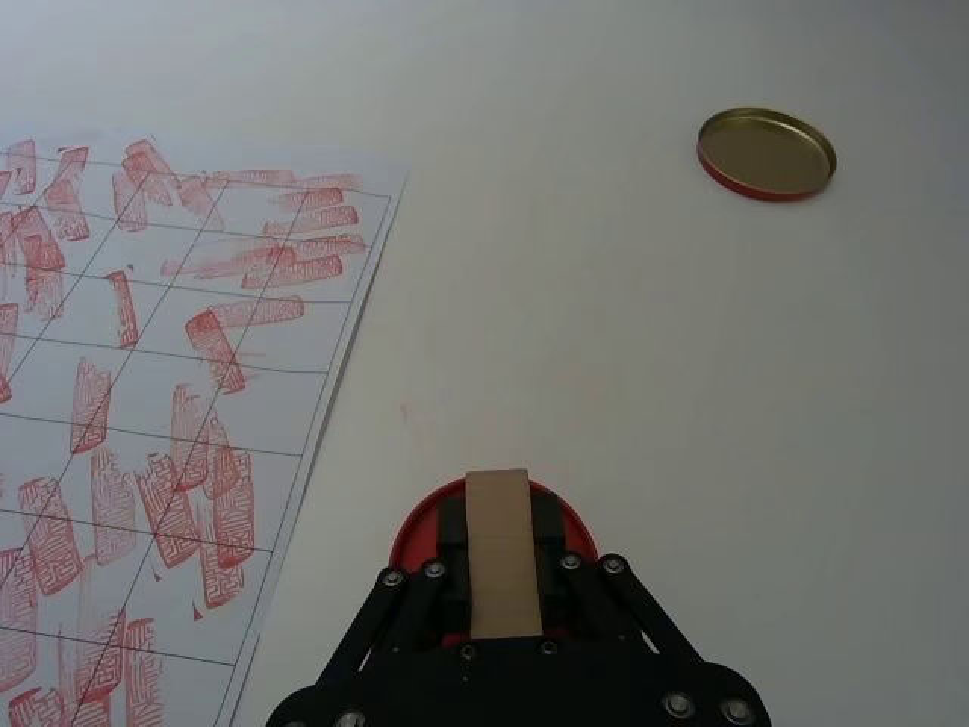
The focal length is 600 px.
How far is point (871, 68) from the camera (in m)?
0.34
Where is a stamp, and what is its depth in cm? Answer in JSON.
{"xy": [503, 549], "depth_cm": 15.3}
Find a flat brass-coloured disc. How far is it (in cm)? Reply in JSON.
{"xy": [766, 153], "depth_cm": 28.6}
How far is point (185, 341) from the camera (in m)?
0.23
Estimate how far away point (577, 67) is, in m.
0.33
